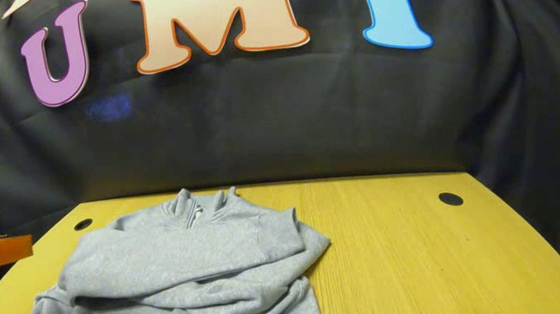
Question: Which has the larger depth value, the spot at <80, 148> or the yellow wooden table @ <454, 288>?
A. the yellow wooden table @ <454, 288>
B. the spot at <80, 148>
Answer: B. the spot at <80, 148>

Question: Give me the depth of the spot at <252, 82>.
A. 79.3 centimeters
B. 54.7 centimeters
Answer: B. 54.7 centimeters

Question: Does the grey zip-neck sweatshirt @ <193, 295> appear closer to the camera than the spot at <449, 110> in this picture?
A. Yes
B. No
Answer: A. Yes

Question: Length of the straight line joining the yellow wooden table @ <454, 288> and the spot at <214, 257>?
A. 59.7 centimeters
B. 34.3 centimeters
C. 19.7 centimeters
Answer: B. 34.3 centimeters

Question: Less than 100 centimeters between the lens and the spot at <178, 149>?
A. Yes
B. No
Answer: A. Yes

